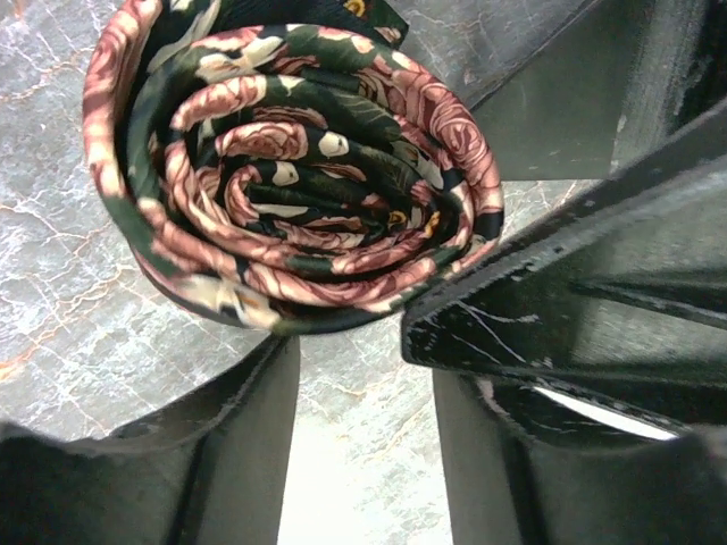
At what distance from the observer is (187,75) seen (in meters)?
0.099

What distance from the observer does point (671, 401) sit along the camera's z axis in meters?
0.083

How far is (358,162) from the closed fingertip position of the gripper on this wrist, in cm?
5.6

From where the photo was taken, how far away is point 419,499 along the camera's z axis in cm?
20.7

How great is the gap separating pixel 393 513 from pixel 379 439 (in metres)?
0.038

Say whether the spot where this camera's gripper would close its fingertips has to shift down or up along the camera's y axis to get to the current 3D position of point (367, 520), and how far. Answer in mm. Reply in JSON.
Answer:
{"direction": "down", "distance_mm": 86}

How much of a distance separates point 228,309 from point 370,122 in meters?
0.053

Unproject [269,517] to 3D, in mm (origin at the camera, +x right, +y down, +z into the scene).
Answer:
(-20, 52, 104)

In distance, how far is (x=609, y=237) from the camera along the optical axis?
0.072 metres

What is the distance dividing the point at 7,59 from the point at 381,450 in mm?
180

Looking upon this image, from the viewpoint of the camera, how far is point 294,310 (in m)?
0.097

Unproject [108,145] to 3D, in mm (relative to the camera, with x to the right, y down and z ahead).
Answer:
(-46, -23, 89)

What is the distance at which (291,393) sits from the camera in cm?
13.1

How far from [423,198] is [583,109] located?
0.222ft

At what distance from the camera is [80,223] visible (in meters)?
0.154

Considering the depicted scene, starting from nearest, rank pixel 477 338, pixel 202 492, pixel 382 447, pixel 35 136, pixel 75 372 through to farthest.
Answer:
pixel 202 492, pixel 477 338, pixel 35 136, pixel 75 372, pixel 382 447

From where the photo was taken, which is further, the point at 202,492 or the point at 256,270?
the point at 256,270

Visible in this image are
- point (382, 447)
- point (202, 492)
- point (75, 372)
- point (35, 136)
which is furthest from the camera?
point (382, 447)

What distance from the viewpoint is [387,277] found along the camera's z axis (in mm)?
102

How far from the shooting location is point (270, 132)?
109 millimetres

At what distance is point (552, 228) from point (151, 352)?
142mm

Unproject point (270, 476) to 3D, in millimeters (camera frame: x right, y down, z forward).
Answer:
(-20, 44, 105)

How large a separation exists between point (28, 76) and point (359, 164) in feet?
0.335

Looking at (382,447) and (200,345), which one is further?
(382,447)

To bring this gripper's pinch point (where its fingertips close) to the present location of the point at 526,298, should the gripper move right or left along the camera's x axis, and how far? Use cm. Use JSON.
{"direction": "right", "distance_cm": 2.7}

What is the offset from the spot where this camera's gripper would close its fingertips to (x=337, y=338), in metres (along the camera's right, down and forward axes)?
(-0.009, 0.005, 0.031)

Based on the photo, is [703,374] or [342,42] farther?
[342,42]
